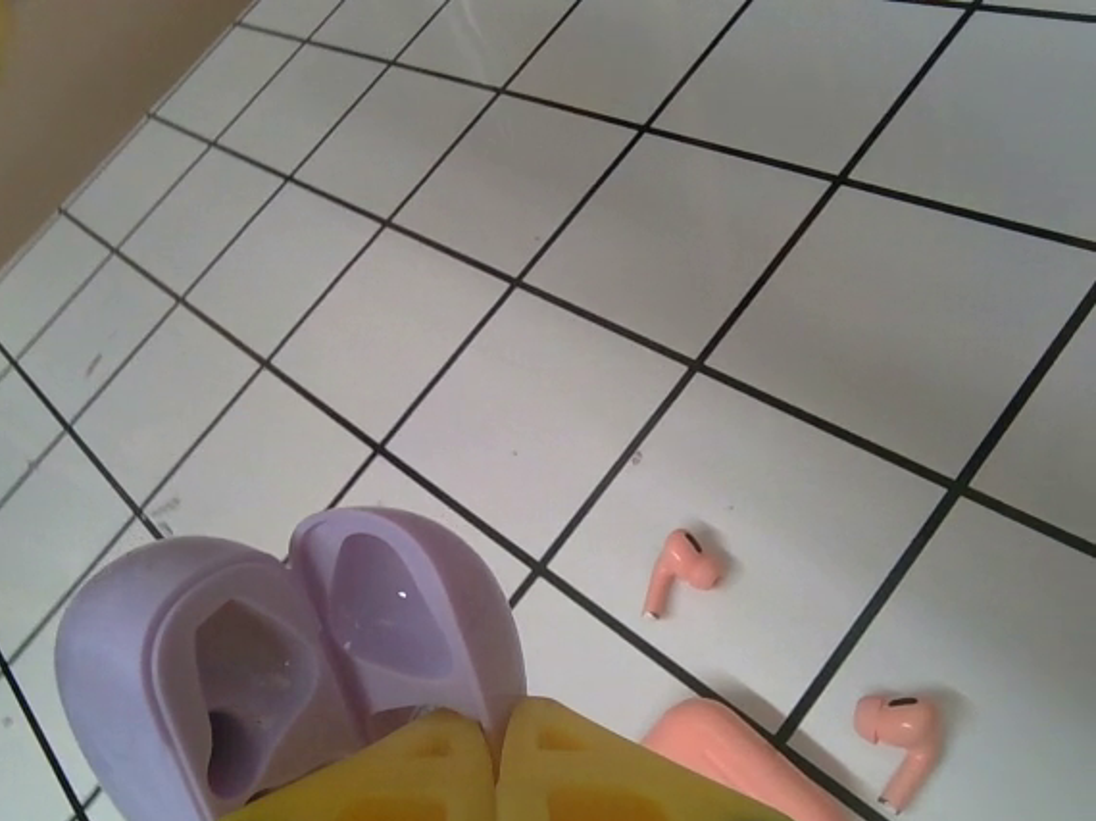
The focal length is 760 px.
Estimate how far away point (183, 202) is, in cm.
50.5
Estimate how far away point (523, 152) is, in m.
0.39
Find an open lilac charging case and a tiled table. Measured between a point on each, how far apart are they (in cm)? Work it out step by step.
Open lilac charging case: at (250, 656), depth: about 8.2 cm
Tiled table: at (729, 231), depth: about 31.8 cm
Gap across the image: about 17.7 cm
Depth gap = 31.8 - 8.2 = 23.6 cm
Distance = sqrt(gap across the image^2 + depth gap^2) = sqrt(17.7^2 + 23.6^2) = 29.5 cm
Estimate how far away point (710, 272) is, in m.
0.31
